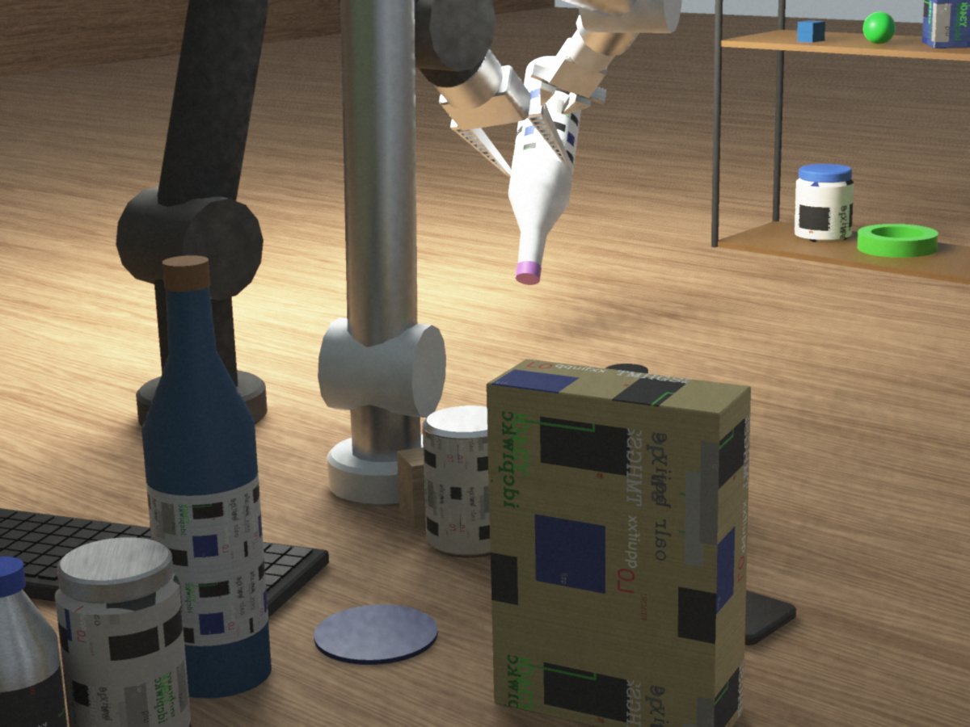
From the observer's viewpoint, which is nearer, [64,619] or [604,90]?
[64,619]

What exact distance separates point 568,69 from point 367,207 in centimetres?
48.2

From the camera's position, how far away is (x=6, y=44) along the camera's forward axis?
4.706 meters

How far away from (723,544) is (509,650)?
0.174 metres

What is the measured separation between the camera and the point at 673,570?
101.8 centimetres

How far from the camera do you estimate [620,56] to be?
4820 mm

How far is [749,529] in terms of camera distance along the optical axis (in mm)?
1389

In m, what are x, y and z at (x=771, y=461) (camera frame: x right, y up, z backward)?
(0.271, -0.093, -1.545)

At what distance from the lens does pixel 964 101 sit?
148.79 inches

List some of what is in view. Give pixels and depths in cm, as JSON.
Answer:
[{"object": "coaster", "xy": [375, 634], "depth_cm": 120.6}, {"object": "can", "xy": [457, 481], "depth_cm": 132.4}]

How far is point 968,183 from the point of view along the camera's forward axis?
9.283 ft

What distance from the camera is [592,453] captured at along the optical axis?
1022 millimetres

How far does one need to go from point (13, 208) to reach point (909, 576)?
1962 millimetres

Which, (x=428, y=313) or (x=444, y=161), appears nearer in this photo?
(x=428, y=313)

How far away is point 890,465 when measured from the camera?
5.010ft

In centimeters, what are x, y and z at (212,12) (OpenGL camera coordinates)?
(-26.7, 34.4, -159.9)

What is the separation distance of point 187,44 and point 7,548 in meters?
0.550
